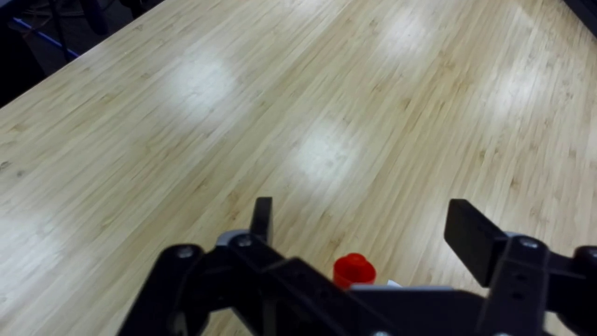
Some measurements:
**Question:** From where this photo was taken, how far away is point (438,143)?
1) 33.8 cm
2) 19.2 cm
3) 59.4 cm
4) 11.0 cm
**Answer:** 1

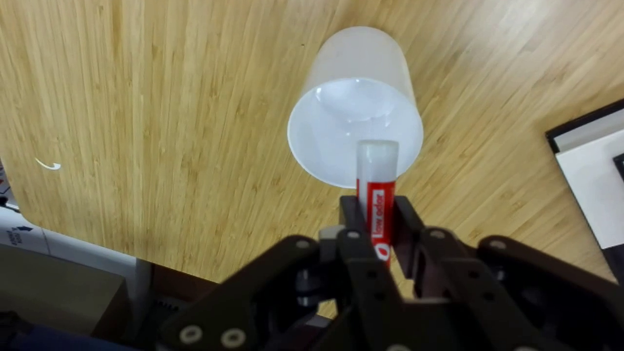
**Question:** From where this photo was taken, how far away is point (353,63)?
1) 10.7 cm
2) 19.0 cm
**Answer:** 2

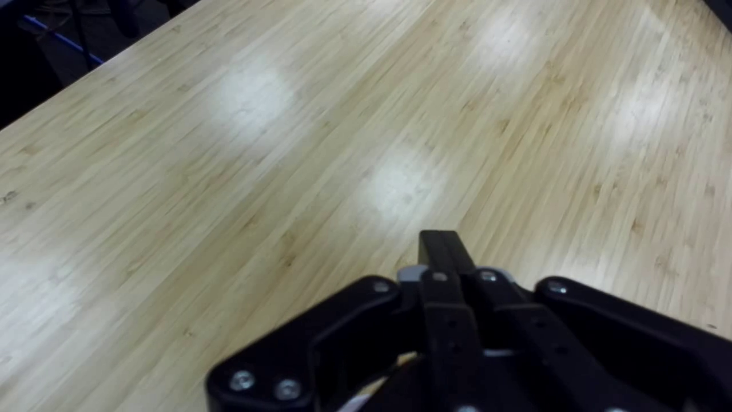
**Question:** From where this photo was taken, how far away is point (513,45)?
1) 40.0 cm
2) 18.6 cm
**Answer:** 1

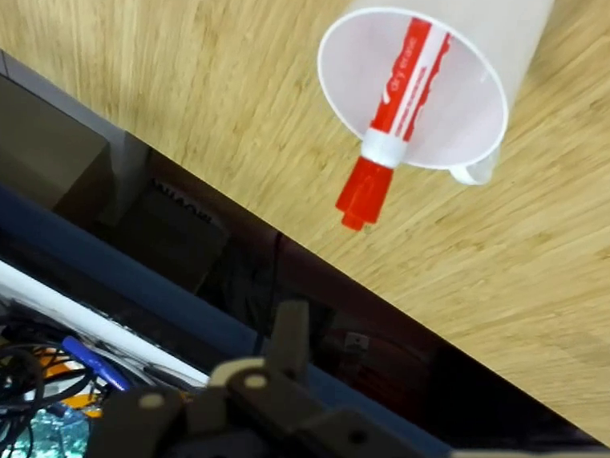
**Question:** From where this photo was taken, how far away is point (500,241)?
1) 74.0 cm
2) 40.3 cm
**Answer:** 2

